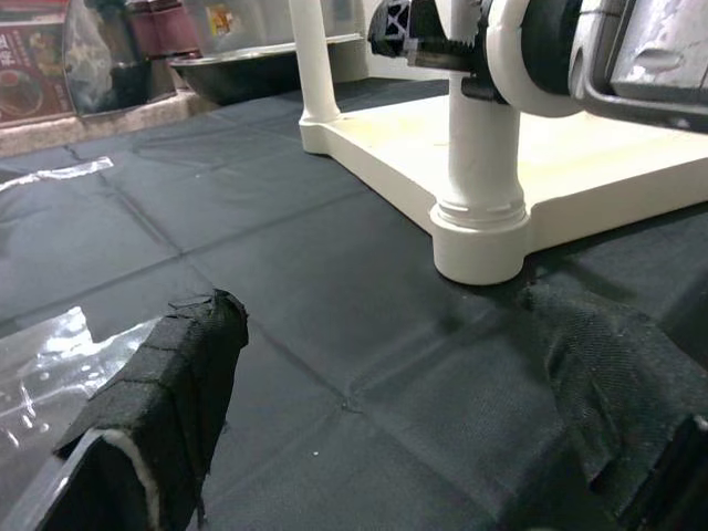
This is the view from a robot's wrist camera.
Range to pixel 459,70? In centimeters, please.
18.9
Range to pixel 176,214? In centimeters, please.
39.5
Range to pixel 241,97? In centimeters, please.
93.6
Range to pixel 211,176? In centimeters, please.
48.0
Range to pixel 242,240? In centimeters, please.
33.6
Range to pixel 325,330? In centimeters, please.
23.3
